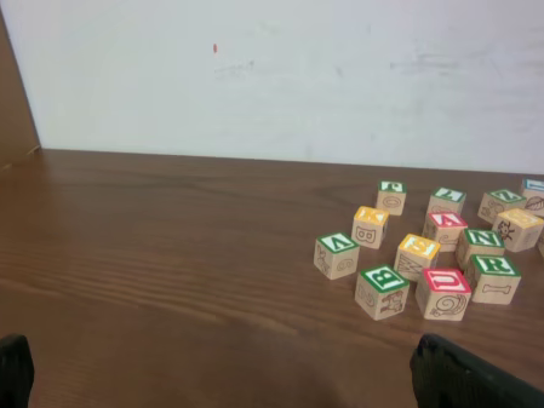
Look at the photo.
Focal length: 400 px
Could a parallel gripper set to 2 cm close around the wooden block near (335,246)?
No
what depth is the wooden block near (335,246) at
Reply in plain English.
That's 36.5 cm.
